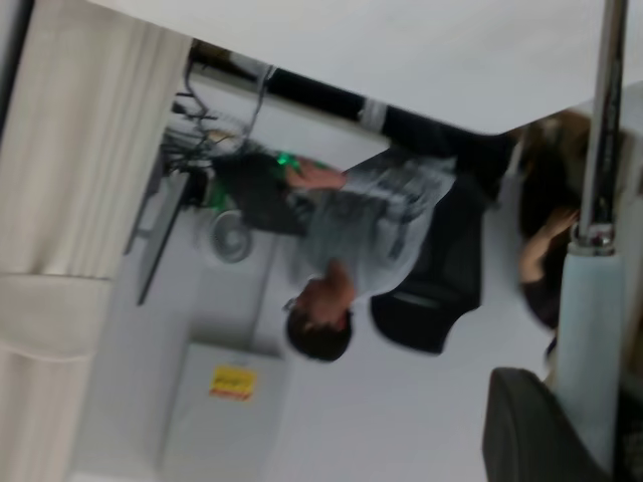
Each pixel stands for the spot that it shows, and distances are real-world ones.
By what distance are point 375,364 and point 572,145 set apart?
1519 mm

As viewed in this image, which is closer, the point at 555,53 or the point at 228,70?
the point at 555,53

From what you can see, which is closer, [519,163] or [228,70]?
[228,70]

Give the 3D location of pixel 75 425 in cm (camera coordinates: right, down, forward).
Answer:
(-32.4, 24.1, 83.1)

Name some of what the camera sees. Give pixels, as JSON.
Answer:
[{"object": "blue spoon", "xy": [593, 331]}]

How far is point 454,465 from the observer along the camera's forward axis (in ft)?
11.503

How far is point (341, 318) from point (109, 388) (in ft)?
5.945

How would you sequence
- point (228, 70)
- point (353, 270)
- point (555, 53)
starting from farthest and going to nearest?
1. point (353, 270)
2. point (228, 70)
3. point (555, 53)

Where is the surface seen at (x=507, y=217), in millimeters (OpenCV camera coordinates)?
(983, -151, 3154)

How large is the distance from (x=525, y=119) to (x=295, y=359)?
108.43 inches

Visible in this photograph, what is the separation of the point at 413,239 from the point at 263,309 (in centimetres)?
162.9

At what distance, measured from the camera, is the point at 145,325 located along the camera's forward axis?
3305 millimetres

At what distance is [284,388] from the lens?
3397mm

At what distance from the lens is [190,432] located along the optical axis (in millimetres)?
3343

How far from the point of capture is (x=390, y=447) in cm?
344.9

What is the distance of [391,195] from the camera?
1781mm

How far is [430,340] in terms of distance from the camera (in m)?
2.283

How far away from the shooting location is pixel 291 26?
62.1 cm
